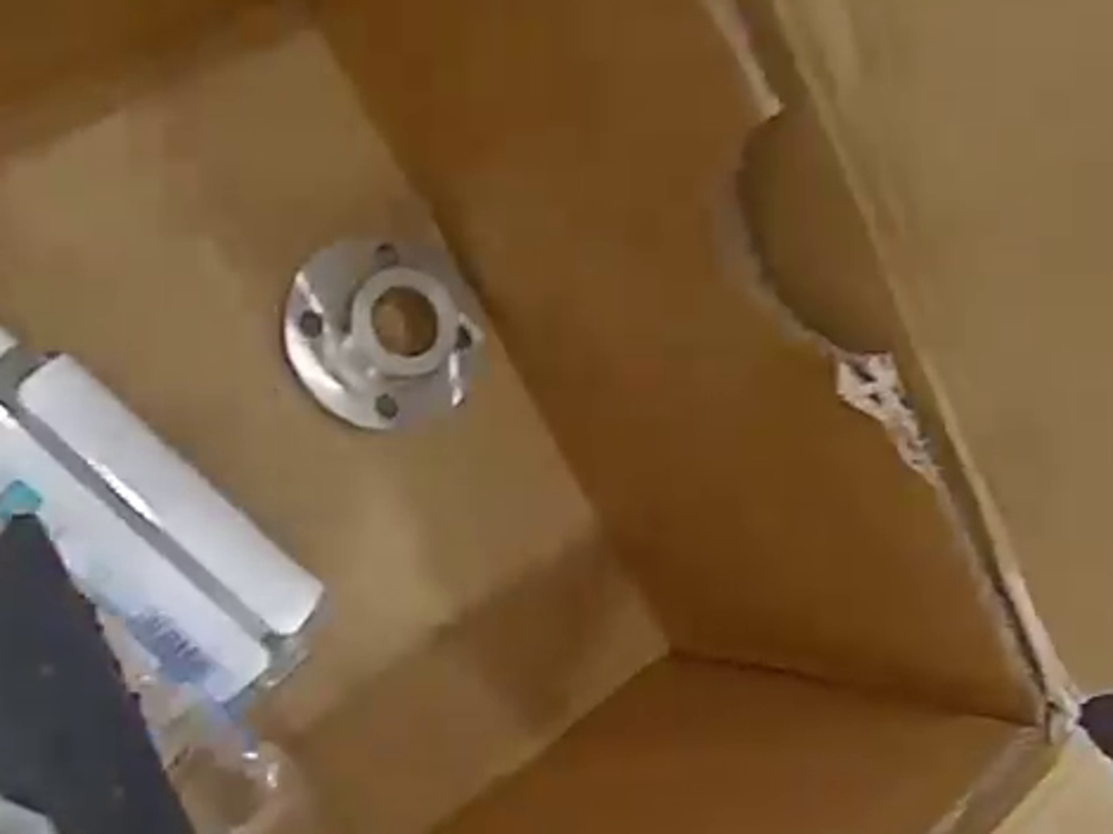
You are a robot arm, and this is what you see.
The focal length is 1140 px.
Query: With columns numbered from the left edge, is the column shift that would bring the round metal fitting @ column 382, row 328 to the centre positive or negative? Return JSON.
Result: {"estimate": "positive"}
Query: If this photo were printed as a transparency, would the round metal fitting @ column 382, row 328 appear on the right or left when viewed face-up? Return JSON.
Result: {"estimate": "left"}
